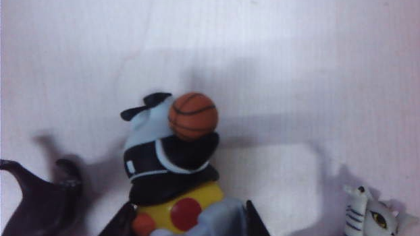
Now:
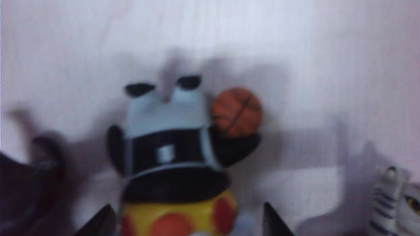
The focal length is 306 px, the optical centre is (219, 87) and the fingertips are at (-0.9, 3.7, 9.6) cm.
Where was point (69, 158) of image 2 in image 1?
[87, 178]
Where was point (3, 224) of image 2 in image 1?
[34, 232]
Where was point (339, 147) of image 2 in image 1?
[317, 169]
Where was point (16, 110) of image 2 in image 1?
[42, 136]
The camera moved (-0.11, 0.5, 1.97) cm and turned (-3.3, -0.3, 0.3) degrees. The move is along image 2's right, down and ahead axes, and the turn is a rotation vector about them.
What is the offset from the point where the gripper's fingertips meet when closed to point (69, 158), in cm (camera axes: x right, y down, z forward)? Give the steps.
Match in image 1: (87, 178)
Lens distortion: small
Without the rotation = (87, 178) rotated by (3.3, 0.3, -0.3) degrees = (91, 160)
Disparity in x = 91 - 69 = 22 px
Pixels from centre = 91 - 219 = -128 px
Depth = (focal length * move right - pixels from centre * move ahead) / disparity = (306 * (-0.11) - (-128) * 1.97) / 22 = (-33.66 - (-252.16)) / 22 = 218.5 / 22 = 9.9 cm
Right of the camera = (x - centre x) * depth / focal length = (69 - 219) * 9.9 / 306 = -4.9 cm
Down from the camera = (y - centre y) * depth / focal length = (158 - 87) * 9.9 / 306 = 2.3 cm
Offset = (right, down, depth) - fingertips = (-4.9, 2.3, 9.9) - (-0.9, 3.7, 9.6) = (-4.0, -1.4, 0.3) cm
Would the fingertips close on that exact spot? maybe
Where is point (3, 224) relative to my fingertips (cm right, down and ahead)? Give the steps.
Match in image 1: (34, 232)
Lens distortion: small
Without the rotation = (34, 232) rotated by (3.3, 0.3, -0.3) degrees = (41, 211)
Disparity in x = 41 - 3 = 38 px
Pixels from centre = 41 - 219 = -178 px
Depth = (focal length * move right - pixels from centre * move ahead) / disparity = (306 * (-0.11) - (-178) * 1.97) / 38 = (-33.66 - (-350.66)) / 38 = 317 / 38 = 8.3 cm
Right of the camera = (x - centre x) * depth / focal length = (3 - 219) * 8.3 / 306 = -5.9 cm
Down from the camera = (y - centre y) * depth / focal length = (224 - 87) * 8.3 / 306 = 3.7 cm
Offset = (right, down, depth) - fingertips = (-5.9, 3.7, 8.3) - (-0.9, 3.7, 9.6) = (-5.0, 0.0, -1.3) cm
Would the fingertips close on that exact spot? no
